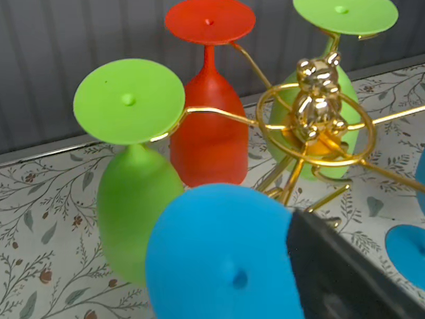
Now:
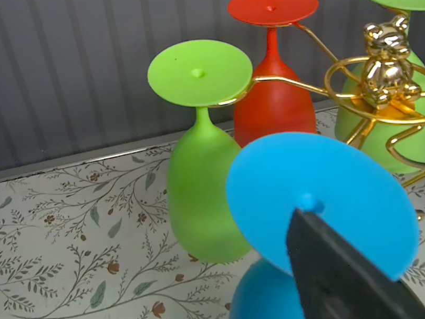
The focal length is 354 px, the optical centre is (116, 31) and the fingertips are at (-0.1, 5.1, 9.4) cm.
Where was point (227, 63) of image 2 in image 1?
[160, 89]
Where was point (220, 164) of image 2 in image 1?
[151, 192]
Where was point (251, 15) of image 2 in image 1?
[189, 30]
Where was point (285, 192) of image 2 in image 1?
[208, 263]
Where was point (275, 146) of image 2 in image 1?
[200, 207]
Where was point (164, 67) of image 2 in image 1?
[92, 91]
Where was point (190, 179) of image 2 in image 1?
[120, 206]
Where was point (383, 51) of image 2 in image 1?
[314, 88]
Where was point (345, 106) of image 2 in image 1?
[275, 141]
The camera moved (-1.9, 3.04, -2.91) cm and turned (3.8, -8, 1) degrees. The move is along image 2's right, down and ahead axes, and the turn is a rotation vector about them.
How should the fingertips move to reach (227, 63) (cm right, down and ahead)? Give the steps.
Same point in image 1: (160, 89)
Lens distortion: small
With the camera's turn undone = (160, 89) rotated by (-3.8, 8, -1) degrees = (214, 114)
Disparity in y = 114 - 63 = 51 px
Pixels from centre = 114 - 31 = 83 px
Depth = (focal length * move down - pixels from centre * move ahead) / disparity = (354 * 3.04 - 83 * (-2.91)) / 51 = (1076.16 - (-241.53)) / 51 = 1317.69 / 51 = 25.8 cm
Right of the camera ≈ 8.2 cm
Down from the camera ≈ 2.2 cm
Offset = (right, down, depth) - fingertips = (8.2, 2.2, 25.8) - (-0.1, 5.1, 9.4) = (8.3, -2.9, 16.4) cm
Is that point where the fingertips would close? no
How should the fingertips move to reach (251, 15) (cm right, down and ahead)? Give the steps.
Same point in image 1: (189, 30)
Lens distortion: small
With the camera's turn undone = (189, 30) rotated by (-3.8, 8, -1) degrees = (243, 52)
Disparity in y = 52 - 15 = 37 px
Pixels from centre = 52 - 31 = 21 px
Depth = (focal length * move down - pixels from centre * move ahead) / disparity = (354 * 3.04 - 21 * (-2.91)) / 37 = (1076.16 - (-61.11)) / 37 = 1137.27 / 37 = 30.7 cm
Right of the camera = (x - centre x) * depth / focal length = (251 - 116) * 30.7 / 354 = 11.7 cm
Down from the camera = (y - centre y) * depth / focal length = (15 - 31) * 30.7 / 354 = -1.4 cm
Offset = (right, down, depth) - fingertips = (11.7, -1.4, 30.7) - (-0.1, 5.1, 9.4) = (11.8, -6.5, 21.3) cm
Is that point where the fingertips would close? no
